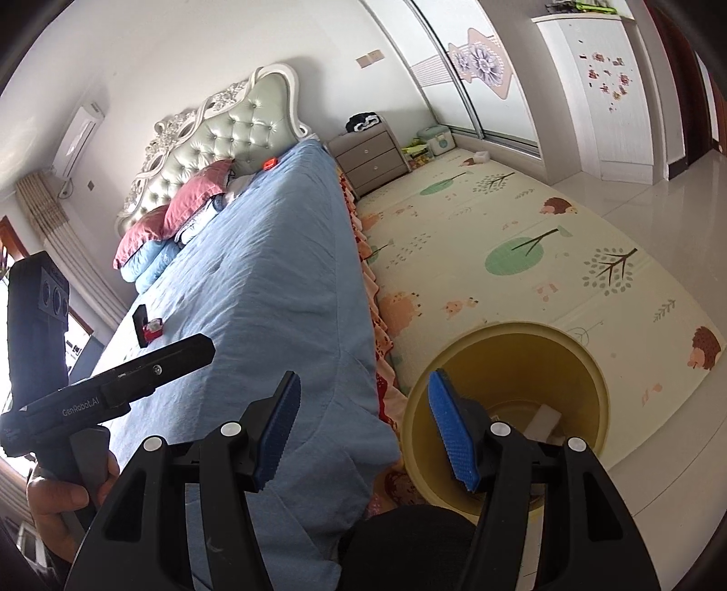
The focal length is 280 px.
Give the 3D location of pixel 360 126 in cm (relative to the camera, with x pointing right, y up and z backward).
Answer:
(-1.2, 116.3, -153.9)

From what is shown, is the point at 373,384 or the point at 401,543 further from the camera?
the point at 373,384

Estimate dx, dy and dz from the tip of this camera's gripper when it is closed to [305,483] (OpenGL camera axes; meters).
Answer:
(-0.049, -0.113, -0.069)

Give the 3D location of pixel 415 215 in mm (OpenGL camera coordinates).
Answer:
(259, 437, -1287)

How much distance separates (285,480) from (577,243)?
38.19 inches

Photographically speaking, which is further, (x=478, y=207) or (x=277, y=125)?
(x=277, y=125)

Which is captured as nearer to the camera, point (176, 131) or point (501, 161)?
point (501, 161)

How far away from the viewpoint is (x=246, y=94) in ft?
4.77

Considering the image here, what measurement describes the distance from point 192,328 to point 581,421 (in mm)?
566

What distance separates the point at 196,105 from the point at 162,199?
85.1cm

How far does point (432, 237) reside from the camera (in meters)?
1.10

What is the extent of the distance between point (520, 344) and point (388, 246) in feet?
3.00

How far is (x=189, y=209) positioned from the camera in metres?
1.51

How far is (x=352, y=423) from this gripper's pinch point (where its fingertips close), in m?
0.20

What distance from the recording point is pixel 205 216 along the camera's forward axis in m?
1.56

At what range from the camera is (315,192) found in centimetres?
82.0

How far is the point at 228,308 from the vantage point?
0.30 meters

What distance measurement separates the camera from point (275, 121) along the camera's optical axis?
5.268 ft

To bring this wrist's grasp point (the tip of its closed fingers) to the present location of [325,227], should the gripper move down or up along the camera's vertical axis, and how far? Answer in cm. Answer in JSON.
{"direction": "up", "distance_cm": 24.3}

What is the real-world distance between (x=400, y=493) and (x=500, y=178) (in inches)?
53.88

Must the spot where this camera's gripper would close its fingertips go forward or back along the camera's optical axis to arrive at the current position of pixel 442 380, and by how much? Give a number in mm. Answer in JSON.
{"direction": "back", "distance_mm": 22}

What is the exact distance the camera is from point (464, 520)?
7.01 inches

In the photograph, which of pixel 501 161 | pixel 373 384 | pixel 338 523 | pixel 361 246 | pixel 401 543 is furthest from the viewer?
pixel 501 161

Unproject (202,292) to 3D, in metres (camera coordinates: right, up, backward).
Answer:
(-0.265, 0.023, -0.412)

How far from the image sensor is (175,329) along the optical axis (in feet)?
1.19

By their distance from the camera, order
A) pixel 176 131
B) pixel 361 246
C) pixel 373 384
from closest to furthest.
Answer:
pixel 373 384 < pixel 361 246 < pixel 176 131

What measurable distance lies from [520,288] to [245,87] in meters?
2.13
